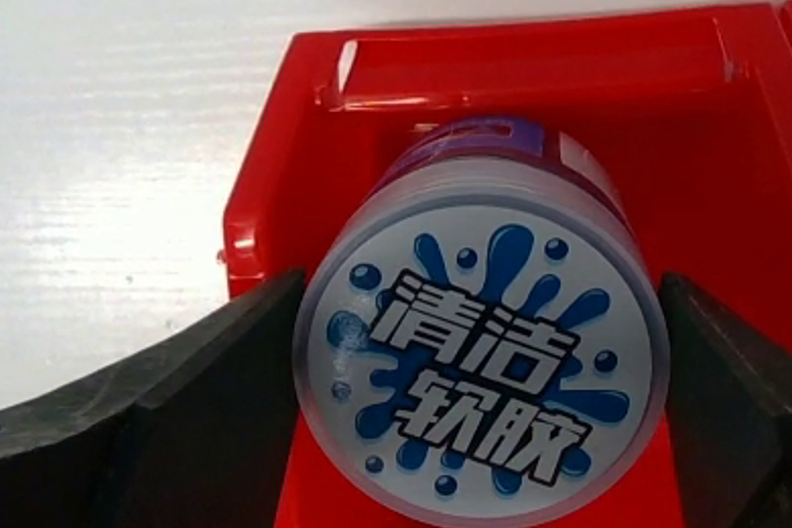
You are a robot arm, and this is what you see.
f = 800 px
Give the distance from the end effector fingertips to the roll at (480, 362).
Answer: 1.0 in
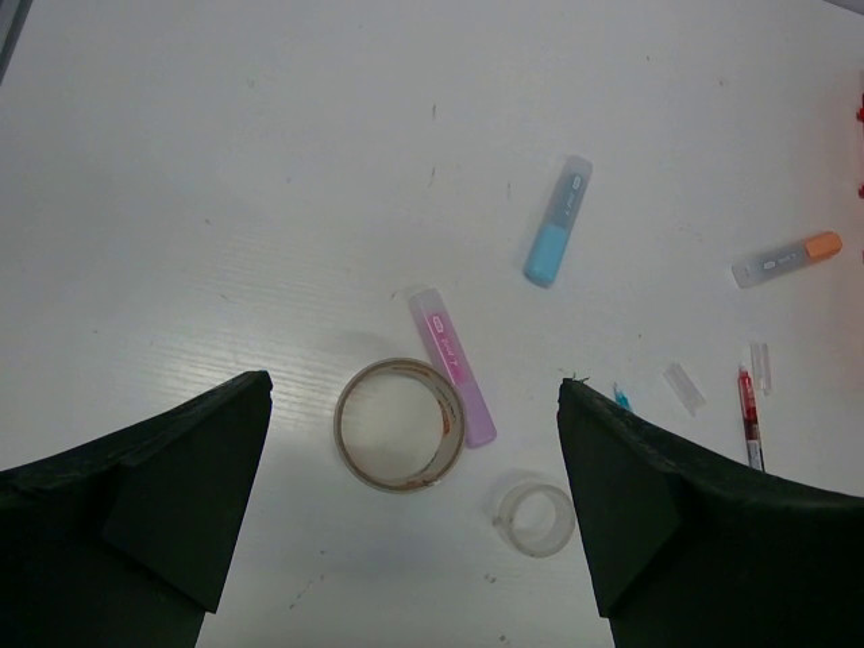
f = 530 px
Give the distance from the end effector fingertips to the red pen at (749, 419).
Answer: 15.9 in
